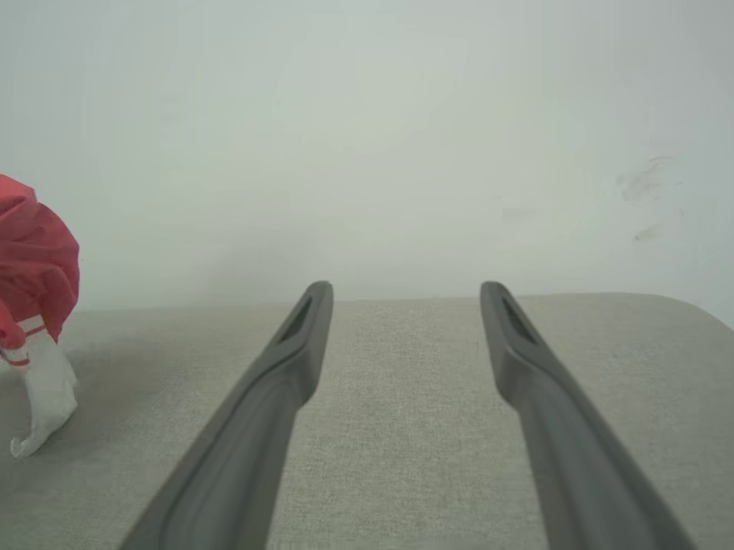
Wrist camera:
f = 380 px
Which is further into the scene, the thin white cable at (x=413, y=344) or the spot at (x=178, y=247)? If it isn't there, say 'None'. None
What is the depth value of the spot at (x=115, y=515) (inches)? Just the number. 10.3
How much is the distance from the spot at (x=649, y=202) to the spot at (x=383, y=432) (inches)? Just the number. 21.7
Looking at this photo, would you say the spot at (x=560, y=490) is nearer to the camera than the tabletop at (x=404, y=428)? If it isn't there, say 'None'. Yes
